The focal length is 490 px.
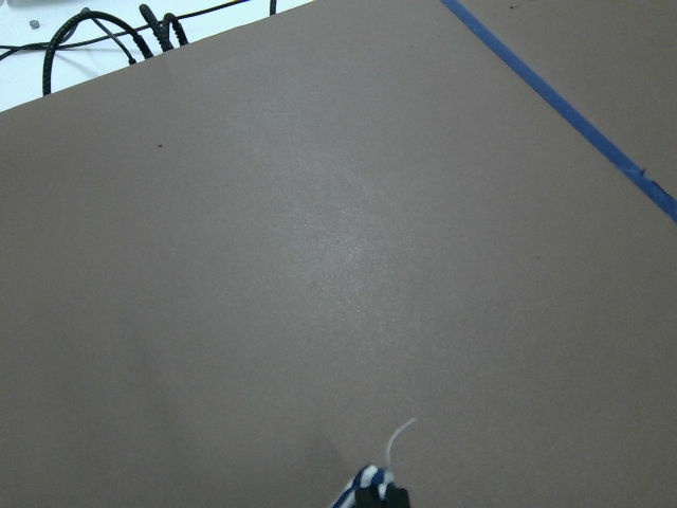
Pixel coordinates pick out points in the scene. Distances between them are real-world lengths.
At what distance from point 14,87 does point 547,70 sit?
473 mm

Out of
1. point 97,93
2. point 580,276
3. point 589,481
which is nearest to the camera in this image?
point 589,481

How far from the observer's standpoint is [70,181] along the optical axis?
0.27 metres

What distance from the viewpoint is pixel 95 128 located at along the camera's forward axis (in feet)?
0.95

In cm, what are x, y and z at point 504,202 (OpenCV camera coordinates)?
(8.4, -2.5, 25.0)

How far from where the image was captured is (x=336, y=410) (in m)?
0.20

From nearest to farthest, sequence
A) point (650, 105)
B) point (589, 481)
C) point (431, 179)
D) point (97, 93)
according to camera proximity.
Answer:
1. point (589, 481)
2. point (431, 179)
3. point (650, 105)
4. point (97, 93)

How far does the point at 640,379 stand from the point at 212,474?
0.18 metres

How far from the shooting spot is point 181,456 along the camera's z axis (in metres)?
0.19

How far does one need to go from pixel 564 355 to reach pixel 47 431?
0.22m

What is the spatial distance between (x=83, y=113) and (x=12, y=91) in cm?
24.1

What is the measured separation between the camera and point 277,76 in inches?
12.08

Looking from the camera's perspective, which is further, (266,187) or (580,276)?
(266,187)

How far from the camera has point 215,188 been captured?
0.26 metres

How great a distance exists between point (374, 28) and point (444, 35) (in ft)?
0.15

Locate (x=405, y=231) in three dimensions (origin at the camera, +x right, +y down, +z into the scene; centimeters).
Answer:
(3.3, -1.1, 24.3)

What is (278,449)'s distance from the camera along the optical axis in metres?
0.19

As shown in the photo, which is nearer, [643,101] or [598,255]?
[598,255]

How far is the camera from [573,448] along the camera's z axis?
18.9cm

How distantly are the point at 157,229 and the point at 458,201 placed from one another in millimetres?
155

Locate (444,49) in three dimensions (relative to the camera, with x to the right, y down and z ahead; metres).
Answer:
(0.067, -0.131, 0.314)

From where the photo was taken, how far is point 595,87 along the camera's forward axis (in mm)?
290

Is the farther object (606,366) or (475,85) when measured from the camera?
(475,85)
